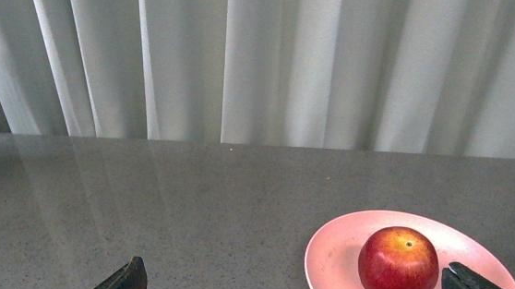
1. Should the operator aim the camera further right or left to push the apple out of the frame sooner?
left
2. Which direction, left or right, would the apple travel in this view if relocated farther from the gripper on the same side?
right
